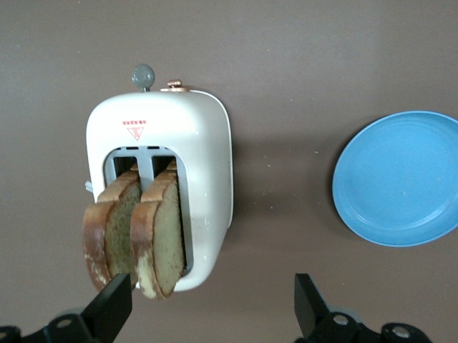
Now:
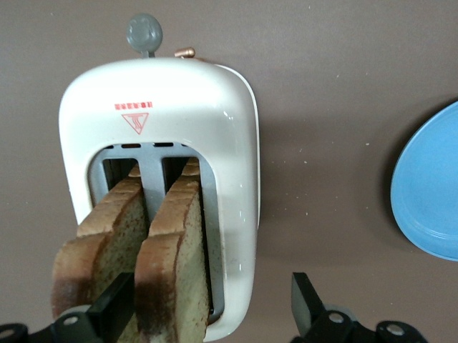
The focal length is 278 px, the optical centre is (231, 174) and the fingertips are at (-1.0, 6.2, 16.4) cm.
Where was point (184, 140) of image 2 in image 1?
[167, 145]
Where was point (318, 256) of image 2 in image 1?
[281, 243]
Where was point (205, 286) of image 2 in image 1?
[180, 246]
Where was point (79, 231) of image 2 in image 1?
[98, 199]
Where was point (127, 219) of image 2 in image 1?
[128, 195]
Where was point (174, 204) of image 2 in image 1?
[158, 185]
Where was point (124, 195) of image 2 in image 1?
[126, 180]
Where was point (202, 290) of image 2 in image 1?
[177, 248]
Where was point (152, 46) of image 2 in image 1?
[148, 83]
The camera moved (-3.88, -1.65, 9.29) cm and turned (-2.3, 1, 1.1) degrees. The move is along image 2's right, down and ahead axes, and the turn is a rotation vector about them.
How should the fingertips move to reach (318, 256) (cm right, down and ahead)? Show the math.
Match in image 1: (281, 243)
Lens distortion: small
Corrected for the turn = (281, 243) rotated by (2.3, -1, -1.1) degrees = (277, 230)
Disparity in x = 277 - 318 = -41 px
Pixels from centre = 277 - 231 = 46 px
Depth = (focal length * move right - pixels from centre * move ahead) / disparity = (278 * (-3.88) - 46 * 9.29) / (-41) = (-1078.64 - 427.34) / (-41) = -1505.98 / (-41) = 36.7 cm
Right of the camera = (x - centre x) * depth / focal length = (318 - 231) * 36.7 / 278 = 11.5 cm
Down from the camera = (y - centre y) * depth / focal length = (256 - 174) * 36.7 / 278 = 10.8 cm
From the fingertips = (right, down, depth) - fingertips = (11.5, 10.8, 36.7) - (-1.0, 6.2, 16.4) = (12.5, 4.6, 20.3) cm
If I closed now, would that point be between the fingertips? no
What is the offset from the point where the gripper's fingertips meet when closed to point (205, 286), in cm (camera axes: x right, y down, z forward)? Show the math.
Match in image 1: (180, 246)
Lens distortion: small
Corrected for the turn = (180, 246) rotated by (2.3, -1, -1.1) degrees = (177, 235)
Disparity in y = 235 - 286 = -51 px
Pixels from centre = 235 - 174 = 61 px
Depth = (focal length * move down - pixels from centre * move ahead) / disparity = (278 * (-1.65) - 61 * 9.29) / (-51) = (-458.7 - 566.69) / (-51) = -1025.39 / (-51) = 20.1 cm
Right of the camera = (x - centre x) * depth / focal length = (205 - 231) * 20.1 / 278 = -1.9 cm
Down from the camera = (y - centre y) * depth / focal length = (286 - 174) * 20.1 / 278 = 8.1 cm
From the fingertips = (right, down, depth) - fingertips = (-1.9, 8.1, 20.1) - (-1.0, 6.2, 16.4) = (-0.9, 1.9, 3.7) cm
If I closed now, would that point be between the fingertips? no
